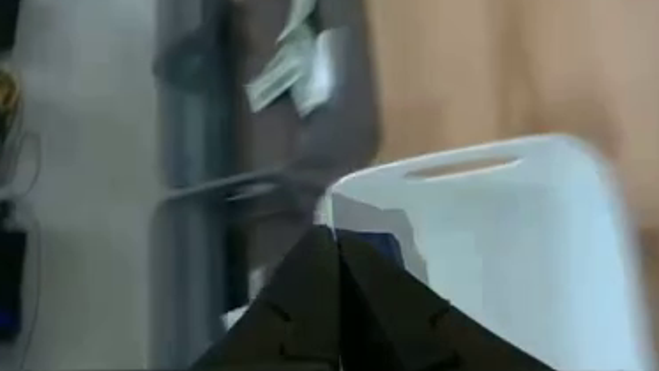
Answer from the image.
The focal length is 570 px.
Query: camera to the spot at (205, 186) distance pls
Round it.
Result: approximately 35 cm
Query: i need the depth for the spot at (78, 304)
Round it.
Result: approximately 216 cm
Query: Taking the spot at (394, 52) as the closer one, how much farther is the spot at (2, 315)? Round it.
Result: approximately 193 cm
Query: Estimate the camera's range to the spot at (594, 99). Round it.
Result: approximately 30 cm
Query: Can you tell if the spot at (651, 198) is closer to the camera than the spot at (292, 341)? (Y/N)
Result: N
